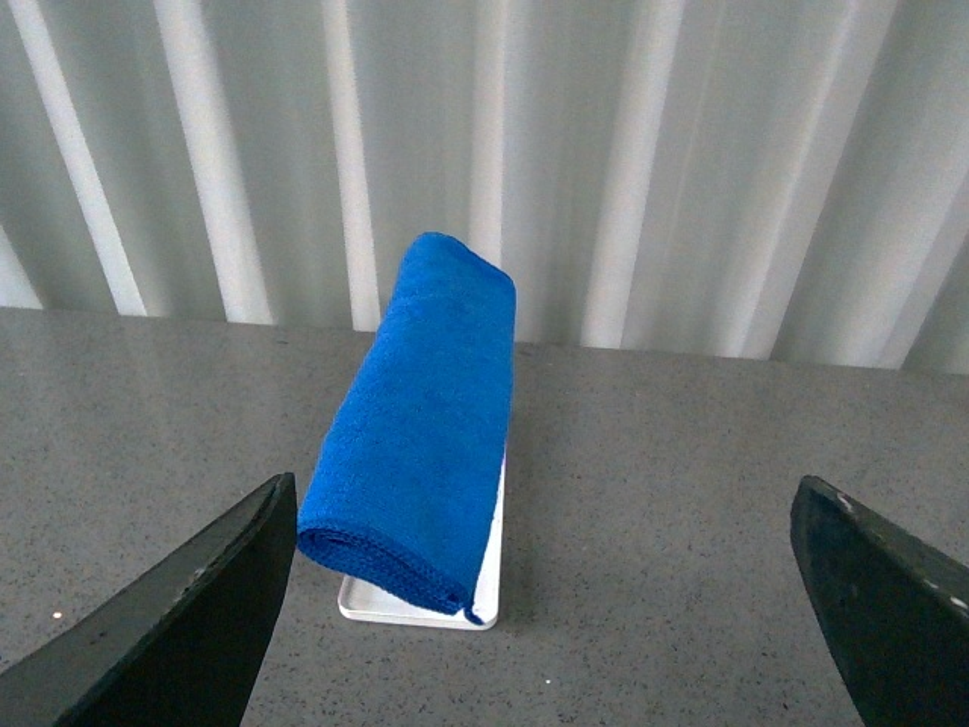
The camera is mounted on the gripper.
Q: how far do the fingers have to go forward to get to the white tray at [365, 602]
Measure in mm.
A: roughly 193 millimeters
Q: What side-to-side motion aligns the claw with the white tray at [365, 602] (mm)?
A: left: 87 millimeters
